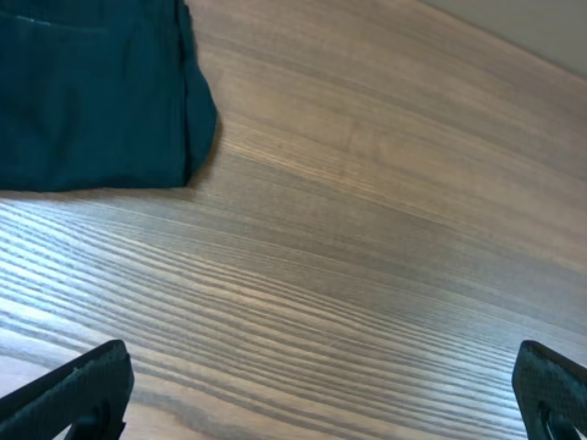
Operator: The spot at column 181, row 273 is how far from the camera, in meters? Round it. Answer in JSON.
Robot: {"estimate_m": 0.36}
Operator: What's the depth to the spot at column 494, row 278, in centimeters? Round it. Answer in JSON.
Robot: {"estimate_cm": 44}
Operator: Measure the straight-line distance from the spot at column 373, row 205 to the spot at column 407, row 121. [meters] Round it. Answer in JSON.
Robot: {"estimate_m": 0.14}
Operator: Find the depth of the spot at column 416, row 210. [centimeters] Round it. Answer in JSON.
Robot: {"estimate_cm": 45}
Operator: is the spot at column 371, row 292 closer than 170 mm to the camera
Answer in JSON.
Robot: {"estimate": false}
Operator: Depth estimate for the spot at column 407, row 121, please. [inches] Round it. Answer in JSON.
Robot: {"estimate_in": 20}
